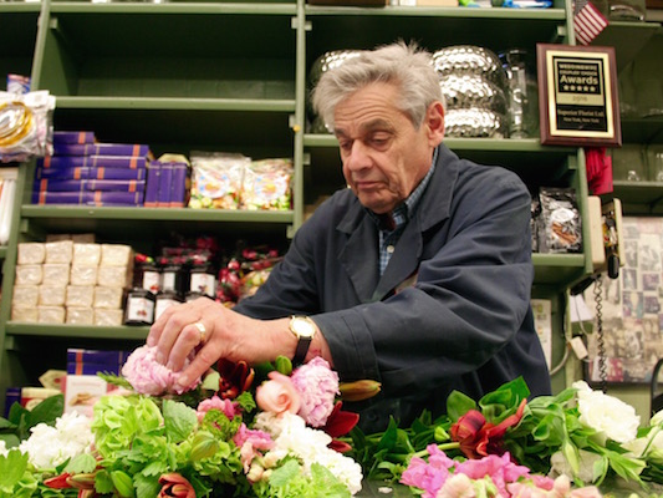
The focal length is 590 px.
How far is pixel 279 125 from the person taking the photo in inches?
91.8

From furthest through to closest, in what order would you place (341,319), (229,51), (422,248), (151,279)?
(229,51) → (151,279) → (422,248) → (341,319)

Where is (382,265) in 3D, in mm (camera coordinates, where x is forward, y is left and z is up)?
(1275, -109, -36)

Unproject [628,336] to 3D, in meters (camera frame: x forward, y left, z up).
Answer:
(2.80, -1.39, -0.41)

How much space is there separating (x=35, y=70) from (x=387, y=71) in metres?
1.69

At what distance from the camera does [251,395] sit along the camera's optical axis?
61cm

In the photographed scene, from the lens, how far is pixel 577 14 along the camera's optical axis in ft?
7.91

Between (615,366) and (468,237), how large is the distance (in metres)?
2.11

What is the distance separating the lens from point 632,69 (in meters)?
3.10

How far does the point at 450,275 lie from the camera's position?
91cm

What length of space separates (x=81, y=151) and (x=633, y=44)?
2443mm

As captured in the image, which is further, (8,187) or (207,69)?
(207,69)

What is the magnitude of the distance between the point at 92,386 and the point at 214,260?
62cm

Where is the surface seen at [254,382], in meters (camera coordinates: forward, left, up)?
(0.67, 0.09, -0.15)

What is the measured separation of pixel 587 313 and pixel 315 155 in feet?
4.22

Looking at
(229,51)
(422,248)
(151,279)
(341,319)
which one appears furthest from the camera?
(229,51)

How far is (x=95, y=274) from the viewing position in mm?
2074

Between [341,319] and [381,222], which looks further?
[381,222]

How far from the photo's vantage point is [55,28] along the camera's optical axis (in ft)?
7.56

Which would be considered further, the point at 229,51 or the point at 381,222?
the point at 229,51

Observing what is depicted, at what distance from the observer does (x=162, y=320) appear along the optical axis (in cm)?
70

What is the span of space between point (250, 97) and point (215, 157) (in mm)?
502

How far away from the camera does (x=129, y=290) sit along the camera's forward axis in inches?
83.3
